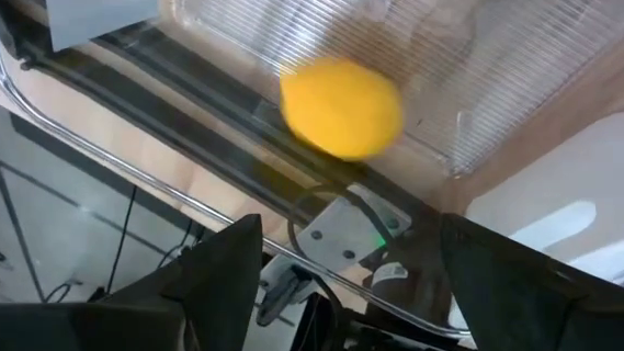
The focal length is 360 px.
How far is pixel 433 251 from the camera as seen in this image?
0.232 metres

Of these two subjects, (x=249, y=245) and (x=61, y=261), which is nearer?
(x=249, y=245)

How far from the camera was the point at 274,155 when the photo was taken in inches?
9.41

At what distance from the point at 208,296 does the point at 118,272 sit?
2.939 meters

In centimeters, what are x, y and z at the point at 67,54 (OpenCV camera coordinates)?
(-17.2, -8.5, 24.9)

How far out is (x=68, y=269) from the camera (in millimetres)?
2815

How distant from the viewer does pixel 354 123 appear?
0.186m

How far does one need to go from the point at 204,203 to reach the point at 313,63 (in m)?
0.186

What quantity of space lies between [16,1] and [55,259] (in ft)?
10.531

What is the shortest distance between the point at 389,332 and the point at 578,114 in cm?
15.7

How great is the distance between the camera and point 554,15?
15.6 cm

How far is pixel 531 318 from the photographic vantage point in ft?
0.218

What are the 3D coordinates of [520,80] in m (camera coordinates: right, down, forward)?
(0.106, -0.048, 0.178)

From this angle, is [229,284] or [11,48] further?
[11,48]

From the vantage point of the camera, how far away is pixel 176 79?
223 mm

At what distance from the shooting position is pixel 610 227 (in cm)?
13.3

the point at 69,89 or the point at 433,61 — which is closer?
the point at 433,61

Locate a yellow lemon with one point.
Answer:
(341,108)
